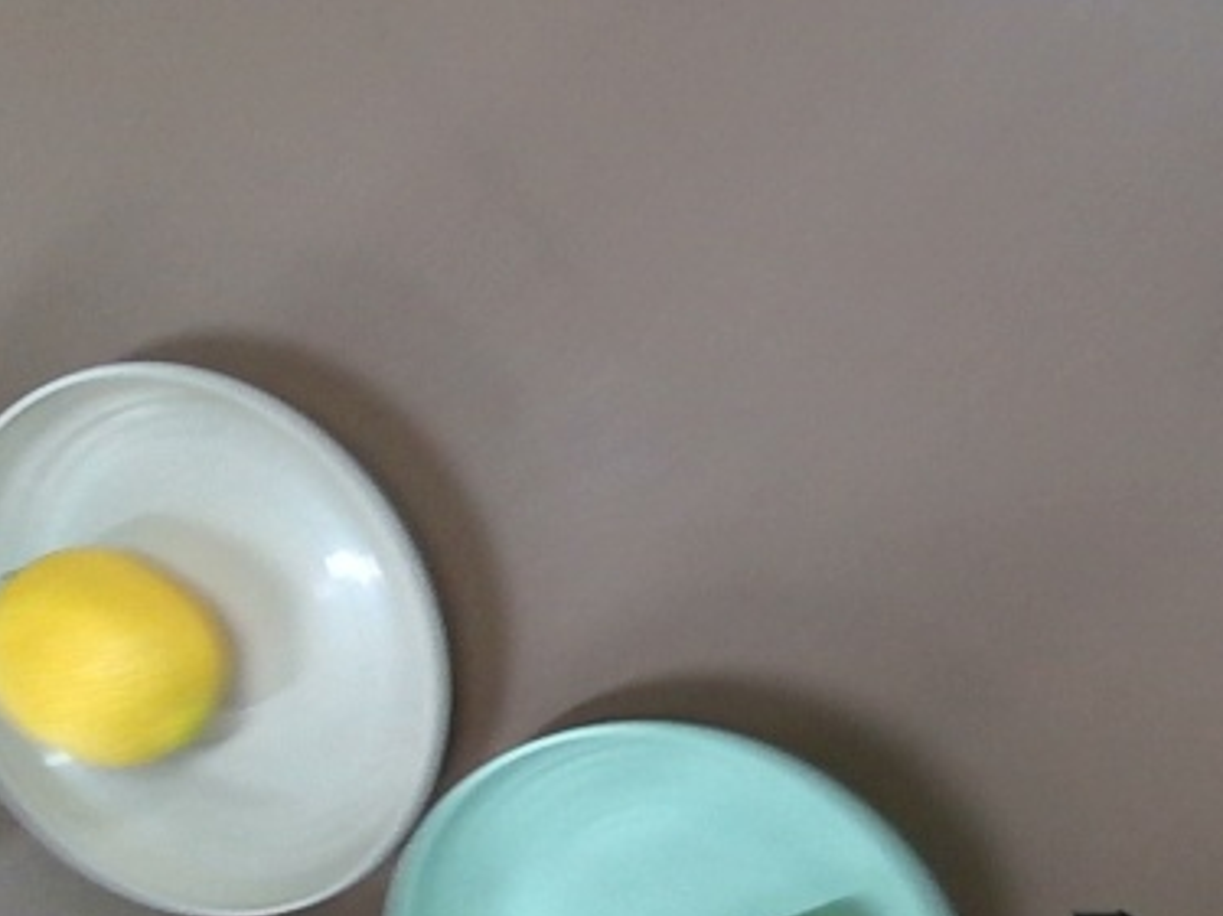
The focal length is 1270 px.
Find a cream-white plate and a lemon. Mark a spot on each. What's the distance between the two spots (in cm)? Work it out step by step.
Cream-white plate: pixel (171, 464), depth ~ 41.8 cm
Lemon: pixel (105, 660), depth ~ 40.3 cm
Difference in the image plane ~ 6.5 cm
Depth difference = 41.8 - 40.3 = 1.5 cm
Straight-line distance = sqrt(difference in the image plane**2 + depth difference**2) = sqrt(6.5**2 + 1.5**2) = 6.7 cm
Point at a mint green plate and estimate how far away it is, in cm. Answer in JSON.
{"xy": [604, 855], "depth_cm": 40.6}
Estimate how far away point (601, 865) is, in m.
0.41
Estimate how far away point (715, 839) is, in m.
0.40
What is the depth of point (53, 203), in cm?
41.4
